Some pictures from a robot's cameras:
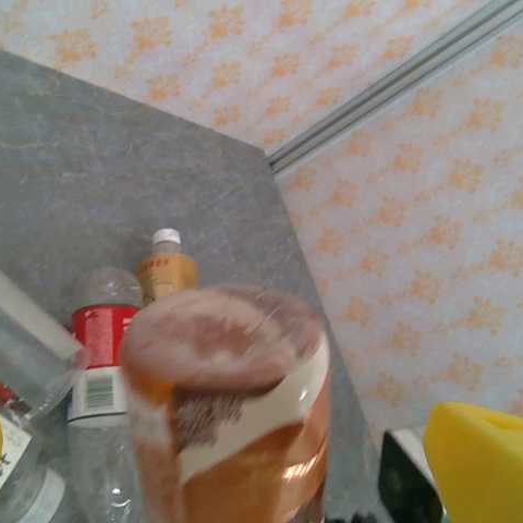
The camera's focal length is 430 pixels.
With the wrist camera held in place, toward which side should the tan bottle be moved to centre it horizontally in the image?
right

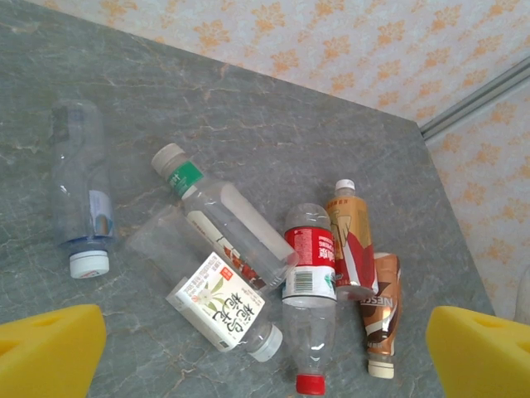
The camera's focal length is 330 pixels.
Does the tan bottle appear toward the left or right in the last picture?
right

